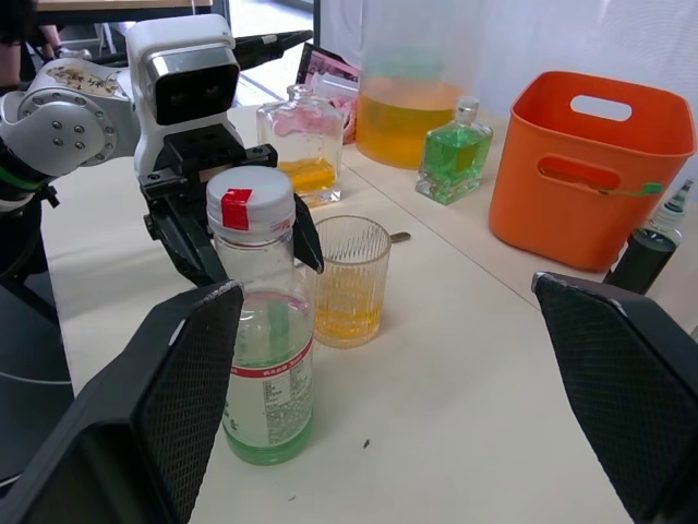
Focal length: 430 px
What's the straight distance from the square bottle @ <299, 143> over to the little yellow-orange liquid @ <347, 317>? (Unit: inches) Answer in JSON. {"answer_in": 9.5}
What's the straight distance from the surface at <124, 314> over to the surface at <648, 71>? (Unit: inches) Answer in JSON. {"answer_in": 34.2}
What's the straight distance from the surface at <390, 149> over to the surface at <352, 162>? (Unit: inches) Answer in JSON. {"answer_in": 2.4}
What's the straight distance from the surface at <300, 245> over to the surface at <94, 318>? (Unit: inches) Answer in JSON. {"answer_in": 9.4}
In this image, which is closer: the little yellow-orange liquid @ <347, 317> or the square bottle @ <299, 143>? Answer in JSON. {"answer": "little yellow-orange liquid"}
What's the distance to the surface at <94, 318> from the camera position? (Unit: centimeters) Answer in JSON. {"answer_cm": 36.5}
